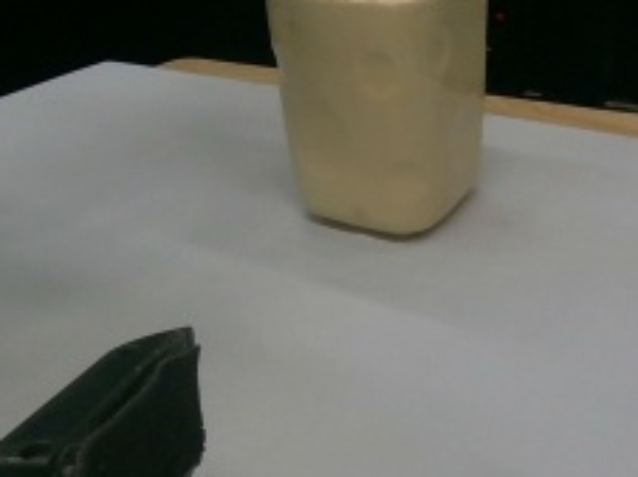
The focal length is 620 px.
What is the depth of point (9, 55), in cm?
78.0
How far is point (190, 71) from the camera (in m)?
0.620
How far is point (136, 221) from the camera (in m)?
0.345
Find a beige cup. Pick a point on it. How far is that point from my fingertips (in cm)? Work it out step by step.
Where the fingertips would meet: at (437, 365), depth ≈ 11.2 cm
Beige cup: at (379, 52), depth ≈ 24.9 cm
Ahead = object depth - fingertip depth = 24.9 - 11.2 = 13.7 cm
Right of the fingertips ≈ -1.2 cm
Down from the fingertips ≈ -11.9 cm
Total distance = √(ahead² + right² + down²) = √(13.7² + (-1.2)² + (-11.9)²) = 18.2 cm
